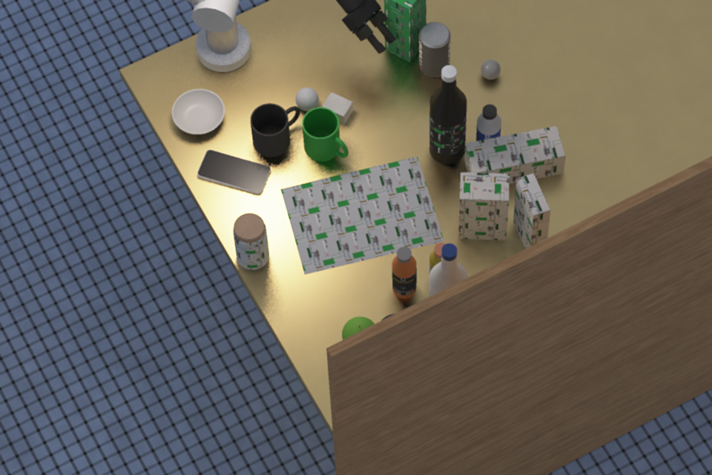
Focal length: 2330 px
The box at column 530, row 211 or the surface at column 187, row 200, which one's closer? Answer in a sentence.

The nearer one is the box at column 530, row 211.

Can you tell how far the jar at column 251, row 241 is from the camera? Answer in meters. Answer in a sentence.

The jar at column 251, row 241 sits about 4.66m away.

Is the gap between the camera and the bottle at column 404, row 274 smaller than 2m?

No

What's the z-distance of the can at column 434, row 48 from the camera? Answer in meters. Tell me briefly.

4.88m from the camera.

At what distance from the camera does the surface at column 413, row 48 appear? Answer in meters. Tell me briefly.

Around 4.97m.

